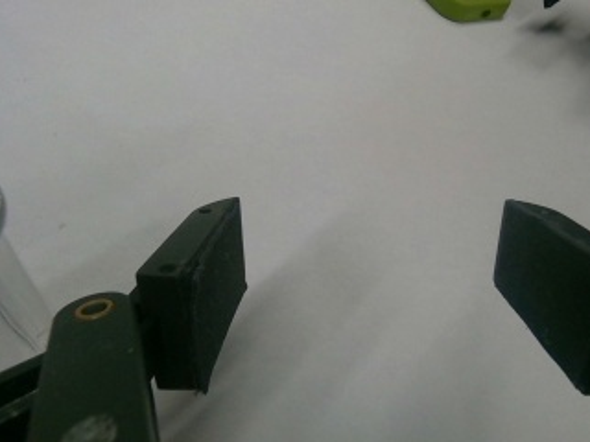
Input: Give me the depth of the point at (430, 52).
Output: Estimated at 24.1 centimeters.
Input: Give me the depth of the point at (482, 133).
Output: Estimated at 20.8 centimeters.
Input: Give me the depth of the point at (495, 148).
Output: Estimated at 20.4 centimeters.
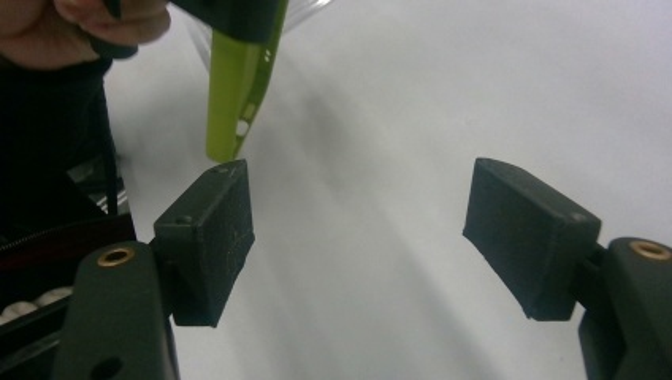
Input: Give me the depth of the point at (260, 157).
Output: Estimated at 26.5 centimeters.
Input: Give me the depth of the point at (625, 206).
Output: Estimated at 16.5 centimeters.
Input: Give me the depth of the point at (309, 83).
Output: Estimated at 28.3 centimeters.
